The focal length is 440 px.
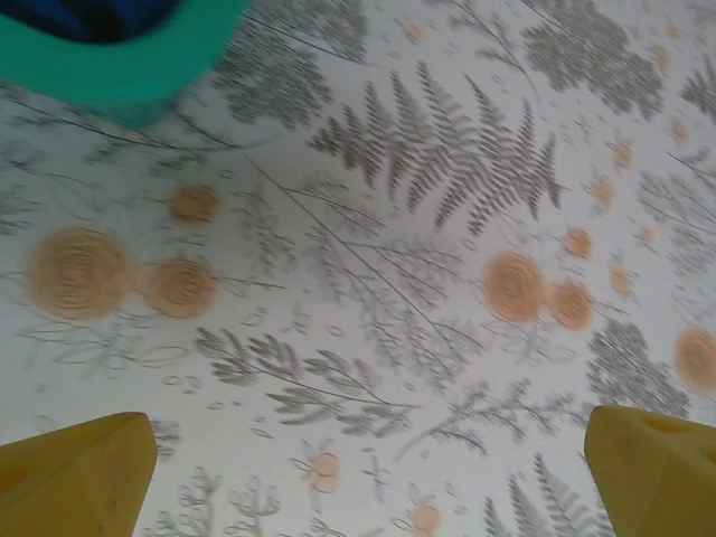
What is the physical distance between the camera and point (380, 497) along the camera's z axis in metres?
0.205

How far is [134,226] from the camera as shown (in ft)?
0.629

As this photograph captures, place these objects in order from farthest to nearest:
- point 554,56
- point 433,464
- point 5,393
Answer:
point 554,56 → point 433,464 → point 5,393

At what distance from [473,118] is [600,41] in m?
0.130

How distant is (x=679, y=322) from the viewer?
0.928 ft

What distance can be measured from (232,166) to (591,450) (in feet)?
0.605

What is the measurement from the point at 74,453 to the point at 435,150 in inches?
8.63

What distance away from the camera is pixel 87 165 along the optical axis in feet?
0.623

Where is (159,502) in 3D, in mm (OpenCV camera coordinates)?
(-83, 96, 178)

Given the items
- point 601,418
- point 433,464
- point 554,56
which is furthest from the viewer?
point 554,56

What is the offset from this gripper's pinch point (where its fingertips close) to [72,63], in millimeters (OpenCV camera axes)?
(-69, -82, 7)

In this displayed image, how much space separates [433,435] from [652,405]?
0.150 meters

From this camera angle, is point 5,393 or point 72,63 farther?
point 5,393

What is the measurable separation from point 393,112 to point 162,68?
0.158 metres

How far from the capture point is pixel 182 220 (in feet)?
0.652

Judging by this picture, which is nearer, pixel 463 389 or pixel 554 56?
pixel 463 389

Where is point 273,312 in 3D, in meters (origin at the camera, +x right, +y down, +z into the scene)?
(-0.041, 0.020, 0.204)

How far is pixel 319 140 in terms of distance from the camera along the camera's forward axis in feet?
0.740

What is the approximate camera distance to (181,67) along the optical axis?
4.14 inches

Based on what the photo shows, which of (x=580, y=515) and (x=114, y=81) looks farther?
(x=580, y=515)

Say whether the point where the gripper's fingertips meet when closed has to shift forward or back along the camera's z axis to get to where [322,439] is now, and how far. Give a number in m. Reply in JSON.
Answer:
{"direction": "forward", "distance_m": 0.108}

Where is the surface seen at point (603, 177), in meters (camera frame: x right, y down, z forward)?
(0.158, -0.060, 0.283)

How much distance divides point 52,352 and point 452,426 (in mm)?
184

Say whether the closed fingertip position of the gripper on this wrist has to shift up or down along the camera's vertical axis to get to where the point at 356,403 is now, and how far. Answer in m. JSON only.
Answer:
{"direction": "down", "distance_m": 0.030}

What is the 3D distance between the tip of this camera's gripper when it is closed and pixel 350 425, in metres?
0.120

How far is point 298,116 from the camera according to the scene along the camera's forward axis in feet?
0.735

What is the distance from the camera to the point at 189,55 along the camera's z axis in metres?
0.106
